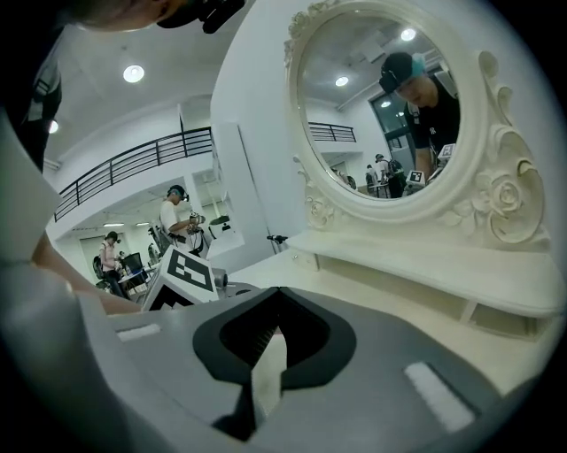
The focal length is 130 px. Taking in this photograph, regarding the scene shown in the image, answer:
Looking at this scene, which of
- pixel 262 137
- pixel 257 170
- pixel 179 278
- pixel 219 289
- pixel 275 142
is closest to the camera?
pixel 179 278

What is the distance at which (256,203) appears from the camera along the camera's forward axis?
1.172 meters

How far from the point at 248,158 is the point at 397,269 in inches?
49.54

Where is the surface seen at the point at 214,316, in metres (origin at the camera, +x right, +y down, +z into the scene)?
(-0.037, 0.052, 0.061)

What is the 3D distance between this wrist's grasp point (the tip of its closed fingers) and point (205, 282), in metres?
0.076

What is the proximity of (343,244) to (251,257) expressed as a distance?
3.135ft

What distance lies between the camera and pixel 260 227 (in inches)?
46.88

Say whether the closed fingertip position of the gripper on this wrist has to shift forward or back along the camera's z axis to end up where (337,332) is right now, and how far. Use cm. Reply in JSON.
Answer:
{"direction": "back", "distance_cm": 5.7}

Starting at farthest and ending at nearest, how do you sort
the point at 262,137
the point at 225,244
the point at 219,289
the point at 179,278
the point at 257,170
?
the point at 225,244
the point at 257,170
the point at 262,137
the point at 219,289
the point at 179,278

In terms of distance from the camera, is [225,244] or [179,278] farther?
[225,244]

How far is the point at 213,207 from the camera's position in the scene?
362.2cm

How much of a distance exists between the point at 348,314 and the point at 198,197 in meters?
3.585

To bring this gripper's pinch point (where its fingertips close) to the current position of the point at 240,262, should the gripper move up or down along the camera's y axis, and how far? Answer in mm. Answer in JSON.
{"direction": "down", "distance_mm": 294}

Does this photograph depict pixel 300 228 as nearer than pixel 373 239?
No

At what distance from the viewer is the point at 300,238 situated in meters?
0.527

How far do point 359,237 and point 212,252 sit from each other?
48.06 inches

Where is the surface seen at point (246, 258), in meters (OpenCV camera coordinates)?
(-0.311, 0.318, 1.149)

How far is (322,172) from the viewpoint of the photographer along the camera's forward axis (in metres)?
0.423

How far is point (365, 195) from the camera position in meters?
0.342

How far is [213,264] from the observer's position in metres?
1.041

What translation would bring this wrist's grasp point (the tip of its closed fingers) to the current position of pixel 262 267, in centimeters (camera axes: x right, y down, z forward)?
(-7.7, 14.4, 46.3)

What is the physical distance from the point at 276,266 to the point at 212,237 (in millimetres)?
2706

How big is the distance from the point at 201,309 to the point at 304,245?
398 millimetres

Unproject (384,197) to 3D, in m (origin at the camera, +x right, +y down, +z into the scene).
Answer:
(0.263, -0.065, 0.292)

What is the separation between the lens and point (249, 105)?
77.0 cm

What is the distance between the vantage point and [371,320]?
0.054 meters

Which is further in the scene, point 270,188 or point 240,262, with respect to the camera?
point 240,262
